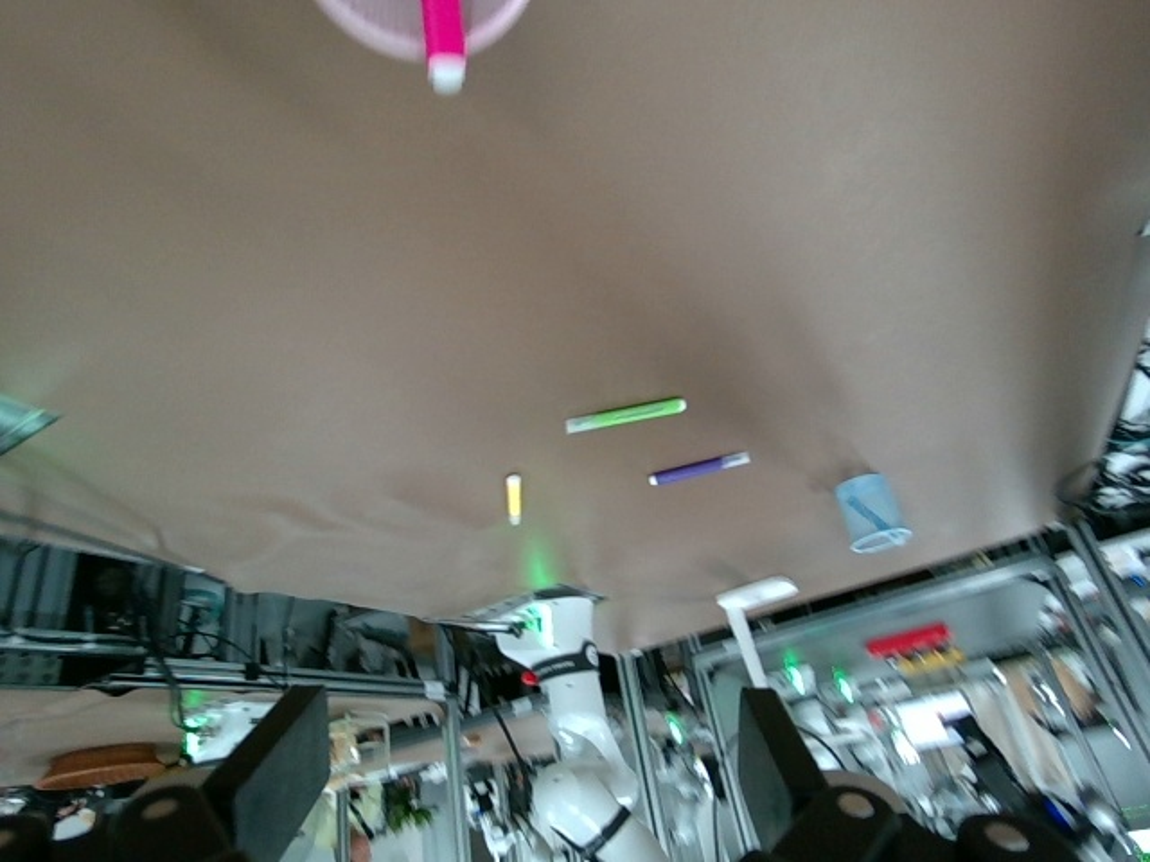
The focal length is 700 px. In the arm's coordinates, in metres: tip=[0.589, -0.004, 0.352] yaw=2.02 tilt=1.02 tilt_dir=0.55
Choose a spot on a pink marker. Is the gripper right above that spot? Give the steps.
Pink marker: pixel (444, 43)
Where the gripper would land: (441, 55)
Offset right in the picture: about 0.002 m
Offset up in the picture: about 0.002 m
Picture right, in the arm's axes = (cos(yaw), sin(yaw)) = (cos(2.02), sin(2.02)) = (-0.434, 0.901)
Picture up, in the arm's axes = (-sin(yaw), cos(yaw)) = (-0.901, -0.434)
Move = offset right * picture right + offset up * picture up = 0.002 * (-0.434, 0.901) + 0.002 * (-0.901, -0.434) = (-0.003, 0.001) m
New position = tip + move = (0.589, -0.004) + (-0.003, 0.001) = (0.586, -0.003) m
Distance to move = sqrt((-0.003)^2 + 0.001^2) = 0.003 m
Lined up (within 0.02 m)? 0.003 < 0.02, so yes
